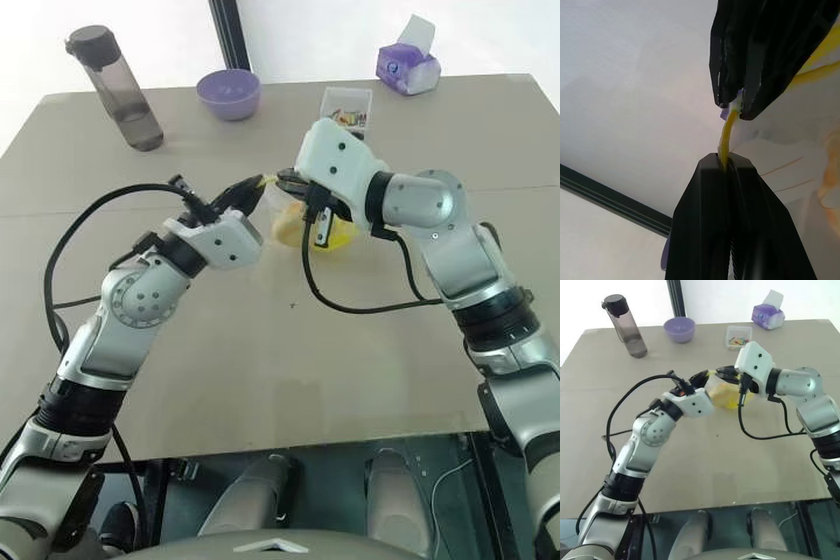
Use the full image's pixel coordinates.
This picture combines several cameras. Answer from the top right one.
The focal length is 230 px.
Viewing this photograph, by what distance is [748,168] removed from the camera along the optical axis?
3.03 inches

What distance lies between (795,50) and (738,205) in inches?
2.14

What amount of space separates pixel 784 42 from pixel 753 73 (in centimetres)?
1.4

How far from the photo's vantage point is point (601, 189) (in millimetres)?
750

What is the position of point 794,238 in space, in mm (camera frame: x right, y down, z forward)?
(25, 27, 61)

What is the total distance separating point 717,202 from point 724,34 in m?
0.06

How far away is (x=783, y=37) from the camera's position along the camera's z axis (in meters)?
0.07

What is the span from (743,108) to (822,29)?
1.47 inches

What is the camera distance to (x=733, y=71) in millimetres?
89

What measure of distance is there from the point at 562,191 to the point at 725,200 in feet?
2.71

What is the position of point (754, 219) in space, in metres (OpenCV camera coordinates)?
(0.015, 0.022, 0.062)

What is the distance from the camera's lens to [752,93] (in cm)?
8.6

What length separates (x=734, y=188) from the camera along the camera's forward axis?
0.07 metres

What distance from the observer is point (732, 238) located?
0.07 m

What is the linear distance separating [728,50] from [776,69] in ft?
0.06

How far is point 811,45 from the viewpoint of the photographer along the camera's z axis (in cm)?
7.7

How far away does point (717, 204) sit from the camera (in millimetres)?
66

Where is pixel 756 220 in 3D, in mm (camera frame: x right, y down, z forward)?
(15, 22, 62)
